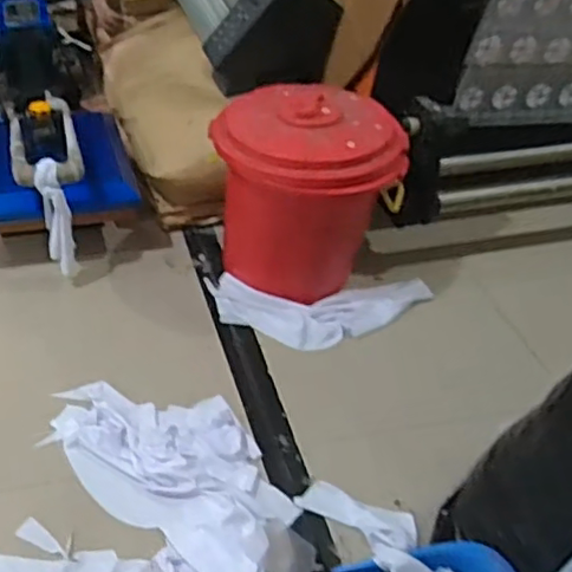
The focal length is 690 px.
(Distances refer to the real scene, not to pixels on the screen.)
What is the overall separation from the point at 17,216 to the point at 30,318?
24.7 cm

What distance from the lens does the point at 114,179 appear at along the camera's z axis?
1550 mm

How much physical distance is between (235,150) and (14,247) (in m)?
0.574

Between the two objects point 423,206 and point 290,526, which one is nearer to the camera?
point 290,526

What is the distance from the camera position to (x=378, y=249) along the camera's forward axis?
1.680 metres

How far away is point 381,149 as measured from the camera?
1351 mm

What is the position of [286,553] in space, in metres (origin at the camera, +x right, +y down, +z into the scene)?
(-0.007, 0.416, 1.081)

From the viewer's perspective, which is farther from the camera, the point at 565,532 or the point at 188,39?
the point at 188,39

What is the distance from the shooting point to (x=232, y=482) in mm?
1152

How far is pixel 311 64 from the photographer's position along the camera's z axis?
1.748 metres

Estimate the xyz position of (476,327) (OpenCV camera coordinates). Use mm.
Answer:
(394, 93, 1608)

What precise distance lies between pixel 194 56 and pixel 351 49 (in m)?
0.422

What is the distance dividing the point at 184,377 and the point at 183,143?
542 millimetres

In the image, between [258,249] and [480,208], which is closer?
[258,249]

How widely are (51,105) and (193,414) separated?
0.742 meters

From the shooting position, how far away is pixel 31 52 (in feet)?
5.337

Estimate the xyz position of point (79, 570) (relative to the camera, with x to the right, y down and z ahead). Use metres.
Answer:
(-0.320, 0.438, 1.012)

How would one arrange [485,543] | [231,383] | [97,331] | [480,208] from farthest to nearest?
[480,208]
[97,331]
[231,383]
[485,543]

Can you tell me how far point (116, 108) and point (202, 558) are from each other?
1139 millimetres

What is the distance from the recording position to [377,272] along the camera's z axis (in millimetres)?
1684

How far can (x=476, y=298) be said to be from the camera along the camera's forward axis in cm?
161.2

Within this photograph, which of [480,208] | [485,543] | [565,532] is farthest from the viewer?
[480,208]

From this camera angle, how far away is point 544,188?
192.0 centimetres
